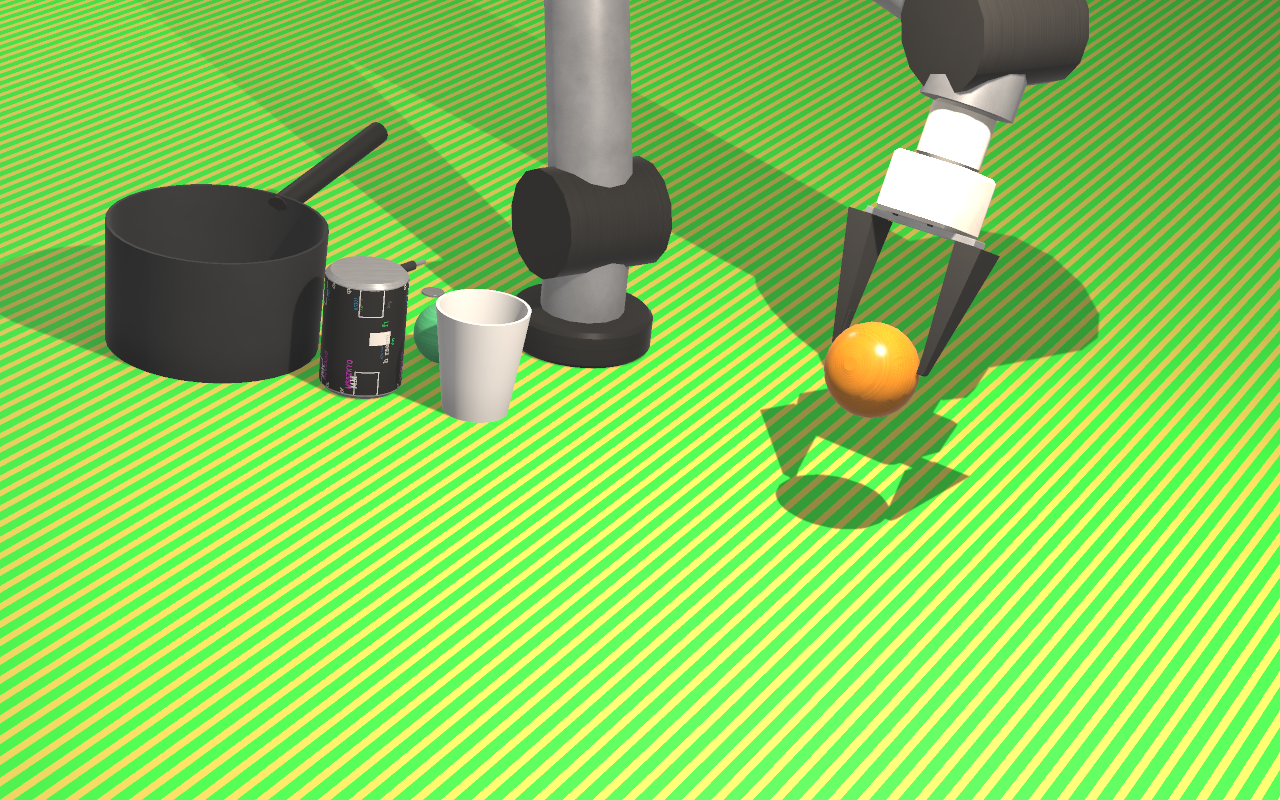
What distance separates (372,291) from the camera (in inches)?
96.30

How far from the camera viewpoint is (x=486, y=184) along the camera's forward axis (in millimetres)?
3034

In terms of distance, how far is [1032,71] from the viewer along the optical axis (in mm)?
2253

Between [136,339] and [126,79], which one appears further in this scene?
[126,79]

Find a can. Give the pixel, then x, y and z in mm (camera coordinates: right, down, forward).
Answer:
(363, 327), at (-242, -64, 2459)

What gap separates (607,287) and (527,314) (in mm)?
170

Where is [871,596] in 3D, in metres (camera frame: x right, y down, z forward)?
(0.185, 0.157, 2.247)

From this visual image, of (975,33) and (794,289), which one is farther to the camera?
(794,289)

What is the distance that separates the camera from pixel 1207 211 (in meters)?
3.20

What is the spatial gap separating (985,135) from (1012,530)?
34.9 centimetres

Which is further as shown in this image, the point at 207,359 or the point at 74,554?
the point at 207,359

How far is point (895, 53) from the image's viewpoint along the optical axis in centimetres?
365.1

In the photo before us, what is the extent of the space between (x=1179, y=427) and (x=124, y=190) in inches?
43.36

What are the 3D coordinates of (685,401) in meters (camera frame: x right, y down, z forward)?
(0.041, 0.001, 2.560)

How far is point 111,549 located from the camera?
7.171ft

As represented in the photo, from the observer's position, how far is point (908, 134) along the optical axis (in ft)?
10.98

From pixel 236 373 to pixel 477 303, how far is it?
0.22 meters

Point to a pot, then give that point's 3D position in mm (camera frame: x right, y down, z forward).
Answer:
(221, 300), at (-366, -87, 2455)

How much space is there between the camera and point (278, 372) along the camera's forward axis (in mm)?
2515
